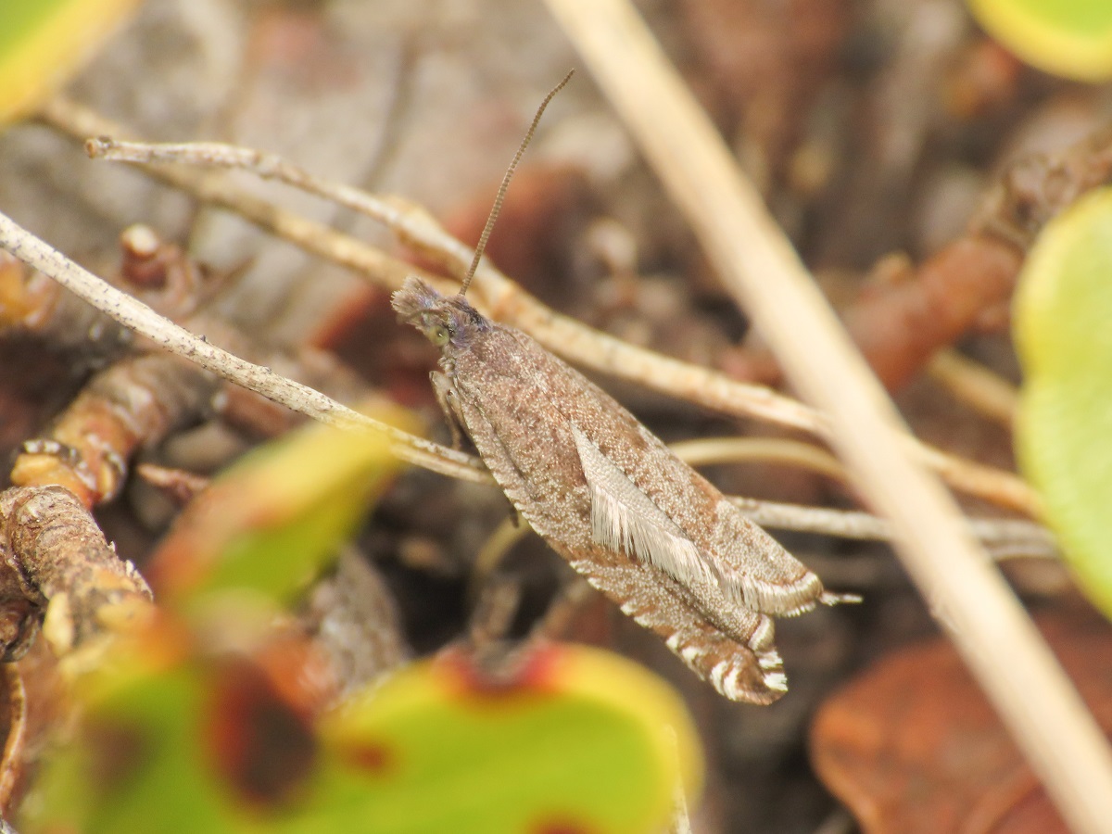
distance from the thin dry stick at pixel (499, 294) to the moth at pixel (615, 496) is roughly 4 mm
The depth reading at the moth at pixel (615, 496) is 18 mm.
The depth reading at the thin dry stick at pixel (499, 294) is 21 mm.
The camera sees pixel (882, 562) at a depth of 23 mm.
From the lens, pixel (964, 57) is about 26 mm away.
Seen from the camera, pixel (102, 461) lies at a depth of 17 mm.
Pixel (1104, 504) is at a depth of 15 mm.
